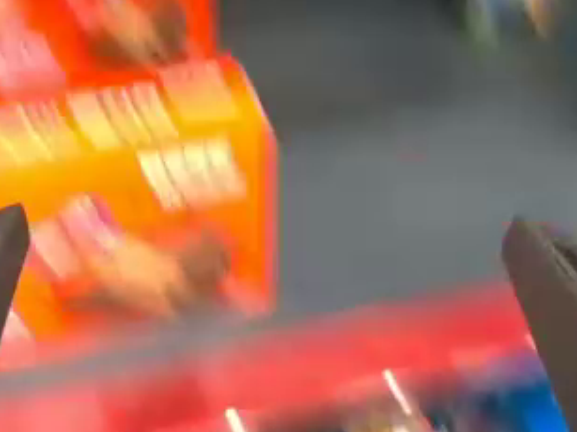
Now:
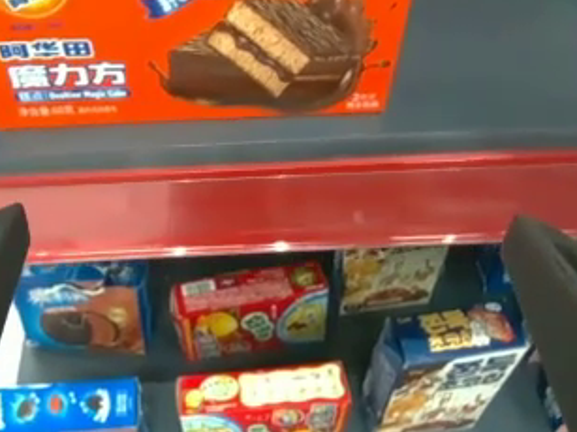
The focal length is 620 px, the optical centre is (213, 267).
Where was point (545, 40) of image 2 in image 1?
[399, 193]
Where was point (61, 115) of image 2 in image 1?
out of view
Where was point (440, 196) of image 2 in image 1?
[334, 363]
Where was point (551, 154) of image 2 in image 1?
[422, 309]
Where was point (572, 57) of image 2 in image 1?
[424, 207]
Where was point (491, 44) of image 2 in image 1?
[353, 205]
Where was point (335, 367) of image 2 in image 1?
out of view
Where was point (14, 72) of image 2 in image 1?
out of view
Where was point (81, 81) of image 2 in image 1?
out of view
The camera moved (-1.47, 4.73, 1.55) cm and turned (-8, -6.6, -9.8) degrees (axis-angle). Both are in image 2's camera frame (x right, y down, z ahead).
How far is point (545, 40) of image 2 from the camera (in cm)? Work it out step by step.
Same point in image 1: (399, 193)
Lens distortion: small
Without the rotation = (399, 193) rotated by (8, 6.6, 9.8) degrees = (504, 140)
Shift in y = 140 - 40 = 100 px
Pixels from centre = 140 - 267 = -127 px
Depth = (focal length × move down - pixels from centre × move ahead) / shift = (620 × 4.73 - (-127) × 1.55) / 100 = (2932.6 - (-196.85)) / 100 = 3129.45 / 100 = 31.3 cm
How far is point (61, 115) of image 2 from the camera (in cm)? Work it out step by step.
Same point in image 1: out of view, so can't triangulate
Depth ≈ 27.0 cm
